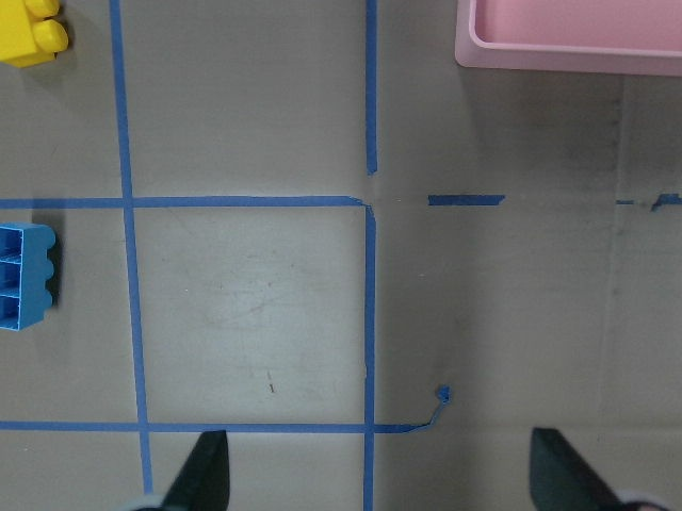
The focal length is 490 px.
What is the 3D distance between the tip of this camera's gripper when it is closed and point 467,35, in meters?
0.331

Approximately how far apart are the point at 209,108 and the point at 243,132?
0.039 metres

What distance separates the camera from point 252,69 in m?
0.465

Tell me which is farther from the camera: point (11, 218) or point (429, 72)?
point (11, 218)

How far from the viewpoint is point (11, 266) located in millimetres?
485

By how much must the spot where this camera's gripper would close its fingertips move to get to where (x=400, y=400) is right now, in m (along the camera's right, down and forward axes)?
(0.045, 0.095, 0.356)

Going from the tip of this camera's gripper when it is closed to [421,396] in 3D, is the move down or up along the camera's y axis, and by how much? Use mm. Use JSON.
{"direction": "down", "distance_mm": 90}

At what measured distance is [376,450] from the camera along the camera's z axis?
526 millimetres

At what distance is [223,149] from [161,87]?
0.081 metres

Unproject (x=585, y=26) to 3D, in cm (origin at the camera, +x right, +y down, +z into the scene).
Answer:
(21.9, -20.9, 44.9)

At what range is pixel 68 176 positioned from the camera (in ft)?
1.596

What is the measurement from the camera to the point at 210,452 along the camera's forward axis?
0.423ft

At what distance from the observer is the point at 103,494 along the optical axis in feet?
1.778

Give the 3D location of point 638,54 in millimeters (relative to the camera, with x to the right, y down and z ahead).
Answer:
(221, -151, 369)

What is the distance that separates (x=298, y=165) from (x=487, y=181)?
18.3 cm

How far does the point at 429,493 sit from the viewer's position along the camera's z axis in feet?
1.750

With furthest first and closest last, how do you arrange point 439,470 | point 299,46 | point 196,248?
point 439,470 > point 196,248 > point 299,46

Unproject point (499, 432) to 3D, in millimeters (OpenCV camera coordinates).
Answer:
(162, 188, 520)

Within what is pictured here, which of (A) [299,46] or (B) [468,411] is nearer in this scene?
(A) [299,46]

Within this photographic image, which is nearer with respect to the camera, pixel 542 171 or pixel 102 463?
pixel 542 171

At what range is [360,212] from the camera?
485 mm

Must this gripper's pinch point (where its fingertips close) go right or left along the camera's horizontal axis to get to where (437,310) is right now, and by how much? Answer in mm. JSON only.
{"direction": "right", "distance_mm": 81}

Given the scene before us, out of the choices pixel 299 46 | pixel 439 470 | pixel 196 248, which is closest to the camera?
pixel 299 46

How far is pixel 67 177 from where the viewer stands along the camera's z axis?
0.487 metres

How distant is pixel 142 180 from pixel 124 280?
104 millimetres

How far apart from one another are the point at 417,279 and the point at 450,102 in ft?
0.569

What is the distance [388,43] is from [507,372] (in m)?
0.347
